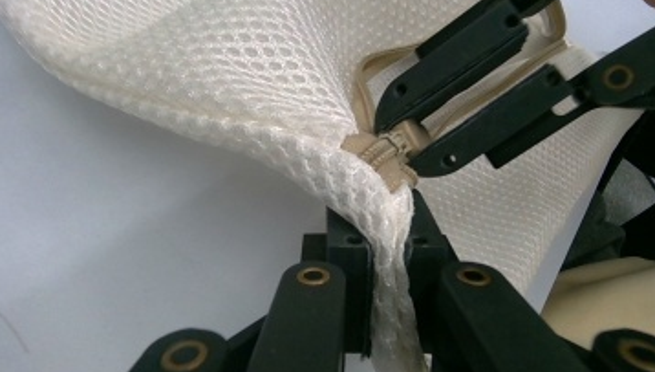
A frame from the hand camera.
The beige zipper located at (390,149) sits 3 in from the camera.
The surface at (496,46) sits 3 in from the camera.
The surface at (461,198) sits 6 in from the camera.
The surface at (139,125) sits 5 in from the camera.
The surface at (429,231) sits 3 in from the camera.
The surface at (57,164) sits 5 in from the camera.
